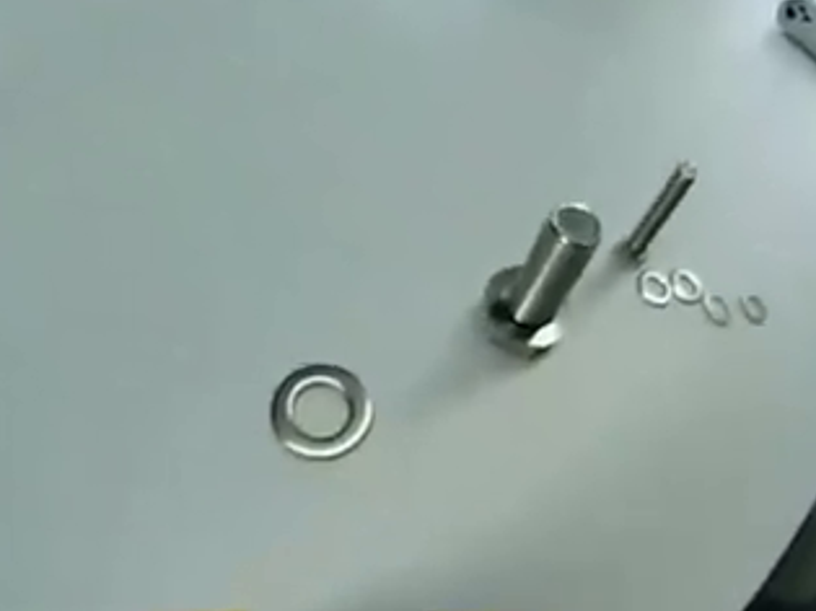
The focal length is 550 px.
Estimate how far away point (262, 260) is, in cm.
23.0
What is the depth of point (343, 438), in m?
0.20
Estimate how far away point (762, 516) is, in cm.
18.1
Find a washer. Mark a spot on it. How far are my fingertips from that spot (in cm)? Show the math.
Where the fingertips would meet: at (317, 588), depth: about 12.4 cm
Washer: at (306, 444), depth: about 19.9 cm
Ahead = object depth - fingertip depth = 19.9 - 12.4 = 7.5 cm
Right of the fingertips: about -0.5 cm
Down from the fingertips: about -2.6 cm
Total distance = sqrt(ahead^2 + right^2 + down^2) = sqrt(7.5^2 + (-0.5)^2 + (-2.6)^2) = 8.0 cm
